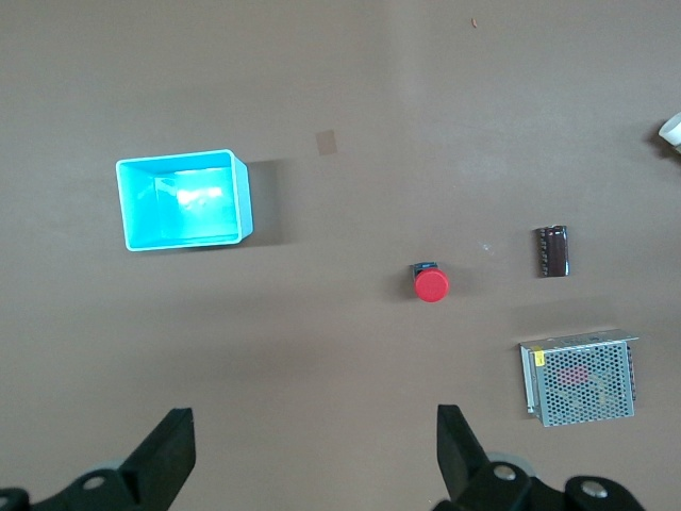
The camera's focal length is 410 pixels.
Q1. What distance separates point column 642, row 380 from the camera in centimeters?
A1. around 53.3 centimeters

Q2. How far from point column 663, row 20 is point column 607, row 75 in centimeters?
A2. around 8.2 centimeters

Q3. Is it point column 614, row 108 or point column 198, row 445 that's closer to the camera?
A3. point column 614, row 108

